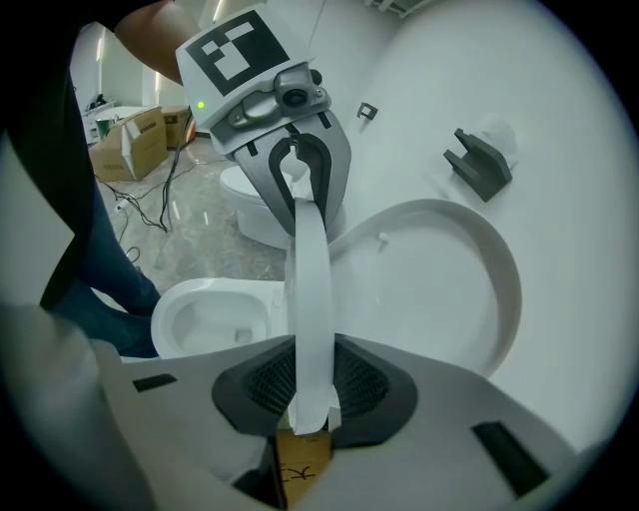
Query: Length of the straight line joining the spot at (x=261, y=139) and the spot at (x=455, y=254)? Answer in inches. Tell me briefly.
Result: Measured point to point, the spot at (x=261, y=139) and the spot at (x=455, y=254) are 11.3 in apart.
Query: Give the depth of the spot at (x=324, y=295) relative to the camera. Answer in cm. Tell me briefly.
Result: The distance between the lens and the spot at (x=324, y=295) is 9.8 cm.
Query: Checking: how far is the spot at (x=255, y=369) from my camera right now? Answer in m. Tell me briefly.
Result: The camera sees the spot at (x=255, y=369) at a depth of 0.054 m.
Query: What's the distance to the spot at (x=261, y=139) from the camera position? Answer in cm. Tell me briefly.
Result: The z-distance from the camera to the spot at (x=261, y=139) is 9.9 cm.
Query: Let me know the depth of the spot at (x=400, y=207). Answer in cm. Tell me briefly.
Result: Along the camera's viewing axis, the spot at (x=400, y=207) is 25.6 cm out.
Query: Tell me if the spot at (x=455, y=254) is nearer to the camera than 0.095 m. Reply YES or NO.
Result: NO
